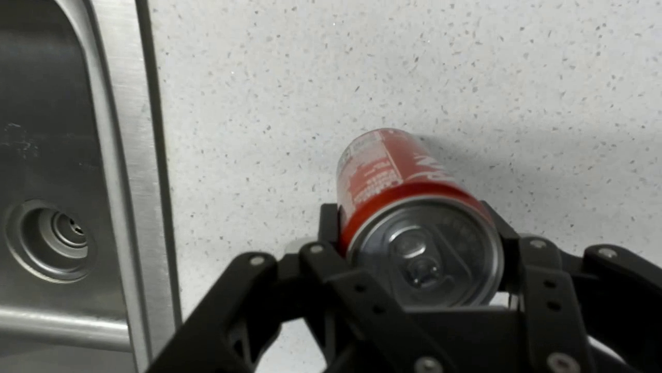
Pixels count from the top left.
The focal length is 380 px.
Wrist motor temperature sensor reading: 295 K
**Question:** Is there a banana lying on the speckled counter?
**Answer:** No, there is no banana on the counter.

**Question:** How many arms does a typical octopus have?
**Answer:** A typical octopus has eight arms.

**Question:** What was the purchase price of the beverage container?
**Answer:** The photo cannot show that.

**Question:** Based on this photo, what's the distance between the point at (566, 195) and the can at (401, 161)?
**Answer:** 16.6 centimetres

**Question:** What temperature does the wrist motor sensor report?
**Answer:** 295 K

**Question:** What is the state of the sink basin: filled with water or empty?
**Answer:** It is empty.

